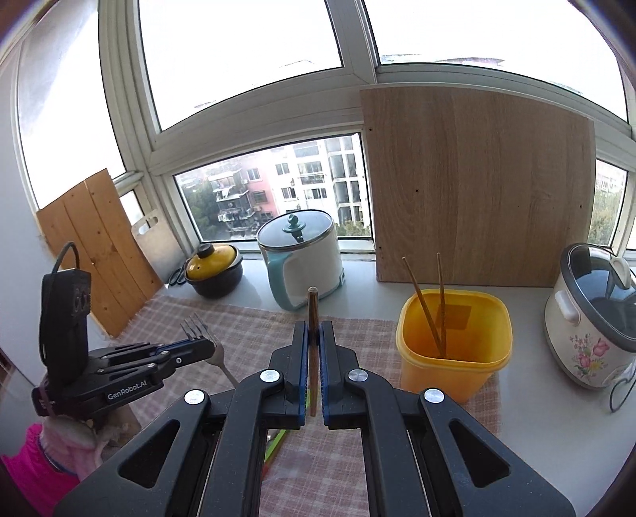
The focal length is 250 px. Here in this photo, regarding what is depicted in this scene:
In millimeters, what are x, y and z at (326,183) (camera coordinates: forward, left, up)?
(602, -33, 206)

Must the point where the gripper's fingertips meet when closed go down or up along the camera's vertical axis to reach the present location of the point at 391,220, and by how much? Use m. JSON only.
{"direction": "up", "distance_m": 0.124}

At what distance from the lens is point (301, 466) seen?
255mm

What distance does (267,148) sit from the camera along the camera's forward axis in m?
0.568

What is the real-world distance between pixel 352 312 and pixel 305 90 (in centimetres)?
46.9

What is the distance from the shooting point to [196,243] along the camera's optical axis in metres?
0.845

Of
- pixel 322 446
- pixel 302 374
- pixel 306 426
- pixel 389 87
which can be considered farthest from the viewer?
pixel 389 87

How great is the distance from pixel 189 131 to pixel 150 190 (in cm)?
27.2

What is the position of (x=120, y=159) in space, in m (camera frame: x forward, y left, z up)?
(0.577, 0.653, 0.355)

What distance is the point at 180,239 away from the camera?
0.789m

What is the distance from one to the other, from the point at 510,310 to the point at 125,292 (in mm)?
1004

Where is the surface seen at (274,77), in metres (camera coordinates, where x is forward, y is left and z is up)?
(0.430, 0.088, 0.423)

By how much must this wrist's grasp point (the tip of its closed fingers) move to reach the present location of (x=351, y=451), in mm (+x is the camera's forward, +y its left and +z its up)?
(133, -51, -222)

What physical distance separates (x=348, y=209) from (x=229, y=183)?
363 millimetres

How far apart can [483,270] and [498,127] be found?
299 millimetres

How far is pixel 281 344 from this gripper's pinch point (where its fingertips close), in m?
0.347

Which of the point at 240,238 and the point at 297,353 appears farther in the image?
the point at 240,238

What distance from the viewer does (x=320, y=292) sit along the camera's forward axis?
20.37 inches

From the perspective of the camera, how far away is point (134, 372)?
0.125 m

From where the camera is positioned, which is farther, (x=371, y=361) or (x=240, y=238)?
(x=240, y=238)

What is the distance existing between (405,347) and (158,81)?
0.902 meters

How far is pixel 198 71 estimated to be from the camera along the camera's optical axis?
0.452m

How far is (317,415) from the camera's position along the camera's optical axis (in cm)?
32.1

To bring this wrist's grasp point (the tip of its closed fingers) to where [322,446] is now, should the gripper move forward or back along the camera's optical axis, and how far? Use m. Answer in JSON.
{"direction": "forward", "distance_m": 0.148}

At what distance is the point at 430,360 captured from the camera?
0.218 metres

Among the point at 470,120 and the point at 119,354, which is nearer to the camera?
the point at 119,354

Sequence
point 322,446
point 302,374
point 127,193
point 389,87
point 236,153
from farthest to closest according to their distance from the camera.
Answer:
point 127,193 > point 236,153 > point 389,87 > point 322,446 > point 302,374
